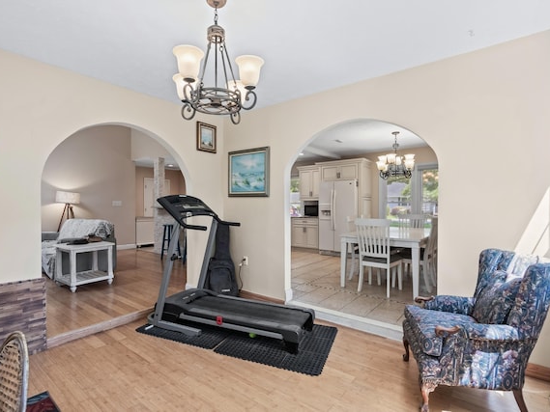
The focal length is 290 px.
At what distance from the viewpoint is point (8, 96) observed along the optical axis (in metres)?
2.32

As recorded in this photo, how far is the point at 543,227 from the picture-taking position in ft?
7.24

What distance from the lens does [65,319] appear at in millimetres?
2888

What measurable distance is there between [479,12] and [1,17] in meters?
3.23

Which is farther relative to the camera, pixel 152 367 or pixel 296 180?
pixel 296 180

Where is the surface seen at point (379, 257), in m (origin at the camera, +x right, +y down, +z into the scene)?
(1.38, 0.68, 3.87)

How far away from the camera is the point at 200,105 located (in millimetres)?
1844

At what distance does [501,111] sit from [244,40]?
2.11m

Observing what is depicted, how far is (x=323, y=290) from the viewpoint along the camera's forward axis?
3.99 metres

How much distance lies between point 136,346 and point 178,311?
1.63 feet

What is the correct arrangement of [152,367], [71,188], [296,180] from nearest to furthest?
[152,367], [71,188], [296,180]

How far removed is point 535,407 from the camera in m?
1.90

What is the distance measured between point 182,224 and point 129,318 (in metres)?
1.32

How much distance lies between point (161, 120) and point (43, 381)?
8.91 ft

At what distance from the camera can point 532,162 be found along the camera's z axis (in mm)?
2249

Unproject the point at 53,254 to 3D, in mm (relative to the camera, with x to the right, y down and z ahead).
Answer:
(-3439, 750, 4347)

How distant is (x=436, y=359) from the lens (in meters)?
1.80

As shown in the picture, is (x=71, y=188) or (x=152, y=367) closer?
(x=152, y=367)

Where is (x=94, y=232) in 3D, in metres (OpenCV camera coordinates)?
(-2.94, 0.42, 4.56)

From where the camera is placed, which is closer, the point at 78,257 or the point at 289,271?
the point at 289,271

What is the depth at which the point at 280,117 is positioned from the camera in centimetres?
362

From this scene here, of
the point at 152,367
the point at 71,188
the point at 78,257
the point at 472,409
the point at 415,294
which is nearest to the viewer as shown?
the point at 472,409

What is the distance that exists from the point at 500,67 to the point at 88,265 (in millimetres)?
5665
